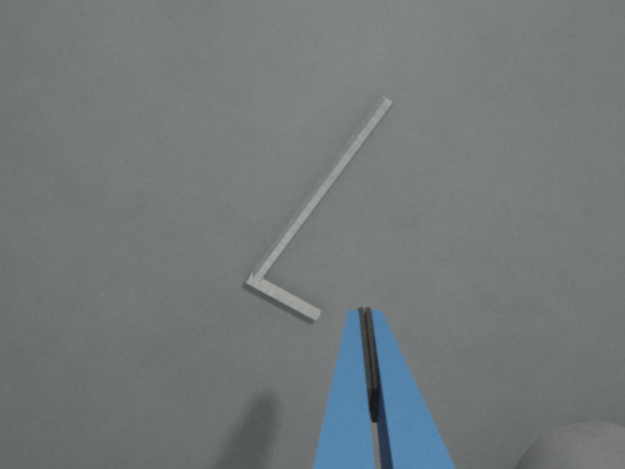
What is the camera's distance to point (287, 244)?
0.663ft

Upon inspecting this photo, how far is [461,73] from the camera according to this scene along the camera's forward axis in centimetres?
17.9

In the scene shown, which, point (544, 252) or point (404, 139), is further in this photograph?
point (544, 252)

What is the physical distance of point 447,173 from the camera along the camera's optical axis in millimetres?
194

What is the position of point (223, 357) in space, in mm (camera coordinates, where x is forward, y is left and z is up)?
(228, 35, -48)

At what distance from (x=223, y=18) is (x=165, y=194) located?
61 millimetres

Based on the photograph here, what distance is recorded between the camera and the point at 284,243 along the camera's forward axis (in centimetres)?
20.0

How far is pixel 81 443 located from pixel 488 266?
0.598ft

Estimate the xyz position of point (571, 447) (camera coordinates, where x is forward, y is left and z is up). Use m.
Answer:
(0.239, -0.107, -0.088)

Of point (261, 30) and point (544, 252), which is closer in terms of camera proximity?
point (261, 30)

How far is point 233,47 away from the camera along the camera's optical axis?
17.4 cm

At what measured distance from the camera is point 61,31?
6.71 inches

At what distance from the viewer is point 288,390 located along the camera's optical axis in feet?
0.777

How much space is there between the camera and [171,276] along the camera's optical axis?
210 millimetres

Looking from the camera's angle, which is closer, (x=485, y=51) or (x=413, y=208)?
(x=485, y=51)

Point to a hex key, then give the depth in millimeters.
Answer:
(310, 207), 194 millimeters

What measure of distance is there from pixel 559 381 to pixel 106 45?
211 mm

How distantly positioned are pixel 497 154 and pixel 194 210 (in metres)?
0.104
